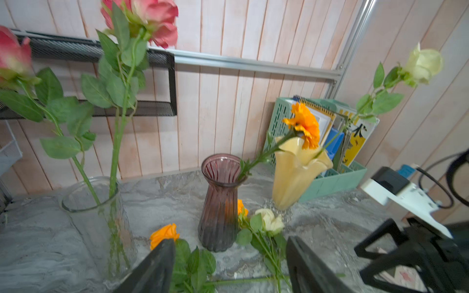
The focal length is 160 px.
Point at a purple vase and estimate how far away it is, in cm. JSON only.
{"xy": [220, 166], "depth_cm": 35.8}
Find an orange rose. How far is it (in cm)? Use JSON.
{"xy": [166, 233], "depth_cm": 37.2}
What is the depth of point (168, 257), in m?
0.085
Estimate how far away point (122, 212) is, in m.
0.293
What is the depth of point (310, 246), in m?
0.442
